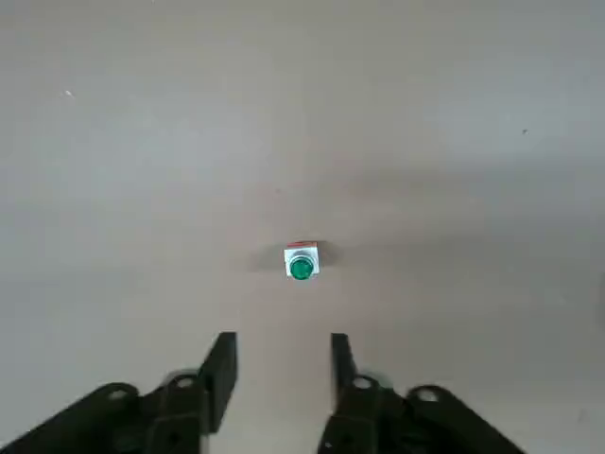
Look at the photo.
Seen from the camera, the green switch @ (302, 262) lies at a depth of 39.0 centimetres.
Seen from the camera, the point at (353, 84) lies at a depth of 41.8 centimetres.
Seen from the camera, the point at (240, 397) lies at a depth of 49.2 centimetres.
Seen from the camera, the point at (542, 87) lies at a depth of 41.8 centimetres.
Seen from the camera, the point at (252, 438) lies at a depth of 50.3 centimetres.
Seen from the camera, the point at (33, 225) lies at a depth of 44.8 centimetres.
